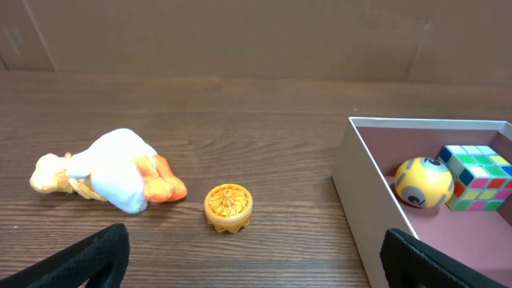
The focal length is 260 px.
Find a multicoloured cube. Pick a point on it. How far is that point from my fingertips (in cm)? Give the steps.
Where the fingertips would meet: at (254, 237), depth ≈ 9.5 cm
Multicoloured cube: at (481, 170), depth ≈ 28.2 cm
Forward = object depth - fingertip depth = 28.2 - 9.5 = 18.7 cm
Right of the fingertips ≈ 24.7 cm
Down from the fingertips ≈ -0.6 cm
Total distance = sqrt(forward^2 + right^2 + down^2) = sqrt(18.7^2 + 24.7^2 + (-0.6)^2) = 31.0 cm
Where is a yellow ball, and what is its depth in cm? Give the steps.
Pixel: (424, 178)
Edge pixels: (424, 158), (424, 207)
Size in pixels = 207 - 158 = 49 px
Actual size ≈ 5.5 cm
Depth = focal length * actual size / size in pixels = 260 * 5.5 / 49 = 29.2 cm
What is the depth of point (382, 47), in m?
0.567
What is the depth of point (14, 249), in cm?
24.9
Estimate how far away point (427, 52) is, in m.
0.575
